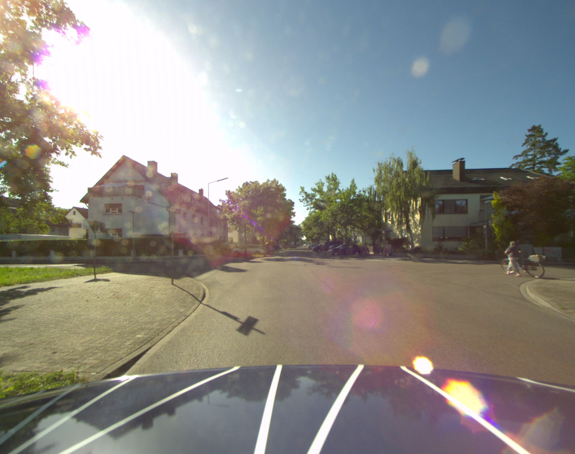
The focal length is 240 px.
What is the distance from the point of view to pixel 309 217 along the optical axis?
6702 centimetres

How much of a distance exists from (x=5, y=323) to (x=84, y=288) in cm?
427

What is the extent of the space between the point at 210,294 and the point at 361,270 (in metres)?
9.32

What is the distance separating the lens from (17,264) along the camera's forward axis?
21.2 metres

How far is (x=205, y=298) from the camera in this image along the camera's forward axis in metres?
7.32

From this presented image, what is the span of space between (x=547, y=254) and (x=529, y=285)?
1300cm

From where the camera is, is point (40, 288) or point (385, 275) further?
point (385, 275)

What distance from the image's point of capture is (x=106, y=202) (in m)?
26.1

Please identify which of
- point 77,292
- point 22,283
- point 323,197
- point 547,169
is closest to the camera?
point 77,292

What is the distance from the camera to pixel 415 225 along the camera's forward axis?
26494 mm

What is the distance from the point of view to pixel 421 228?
25.2 meters

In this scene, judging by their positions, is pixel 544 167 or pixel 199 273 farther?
pixel 544 167

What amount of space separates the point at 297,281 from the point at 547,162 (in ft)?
174

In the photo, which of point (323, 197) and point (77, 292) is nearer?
point (77, 292)

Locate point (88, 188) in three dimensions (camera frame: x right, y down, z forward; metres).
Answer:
(-21.96, -4.15, 26.18)

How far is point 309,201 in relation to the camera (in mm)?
34265

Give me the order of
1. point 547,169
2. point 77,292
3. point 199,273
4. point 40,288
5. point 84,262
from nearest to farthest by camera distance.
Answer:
point 77,292 < point 40,288 < point 199,273 < point 84,262 < point 547,169

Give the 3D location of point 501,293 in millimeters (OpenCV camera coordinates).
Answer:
(7133, 2239, 8139)

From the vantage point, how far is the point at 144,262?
2040 cm

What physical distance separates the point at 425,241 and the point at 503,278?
1432cm

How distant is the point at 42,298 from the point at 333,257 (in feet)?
80.9

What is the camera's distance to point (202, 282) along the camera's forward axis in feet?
33.9

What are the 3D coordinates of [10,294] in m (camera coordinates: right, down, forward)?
(-8.90, 2.16, 7.29)
